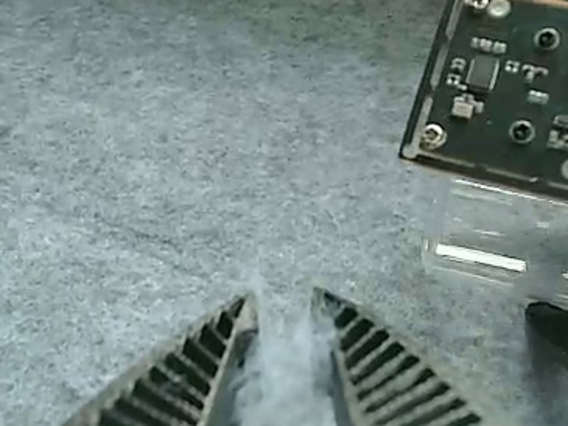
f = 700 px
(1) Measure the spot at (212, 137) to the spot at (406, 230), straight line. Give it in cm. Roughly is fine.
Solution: My estimate is 9 cm.
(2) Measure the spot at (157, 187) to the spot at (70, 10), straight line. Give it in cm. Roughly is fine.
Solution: My estimate is 13 cm.
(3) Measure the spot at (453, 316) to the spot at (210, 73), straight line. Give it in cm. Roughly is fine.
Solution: My estimate is 16 cm.
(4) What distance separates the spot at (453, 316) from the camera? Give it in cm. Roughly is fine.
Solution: I'd say 23 cm.
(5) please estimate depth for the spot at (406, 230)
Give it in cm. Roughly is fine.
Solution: I'd estimate 26 cm.
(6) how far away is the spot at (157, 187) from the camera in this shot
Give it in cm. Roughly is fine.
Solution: It's 27 cm away.
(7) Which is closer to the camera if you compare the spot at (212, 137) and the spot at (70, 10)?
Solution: The nearer one is the spot at (212, 137).
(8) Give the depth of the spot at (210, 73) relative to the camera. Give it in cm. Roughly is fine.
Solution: Close to 32 cm.
